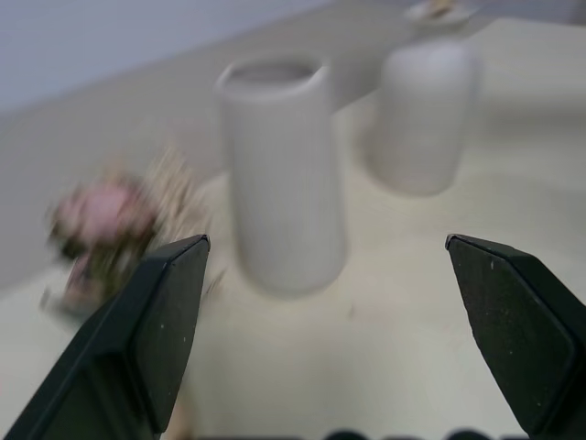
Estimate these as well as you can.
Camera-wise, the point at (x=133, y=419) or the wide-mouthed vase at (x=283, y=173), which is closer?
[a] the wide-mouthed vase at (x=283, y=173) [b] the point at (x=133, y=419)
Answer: [b]
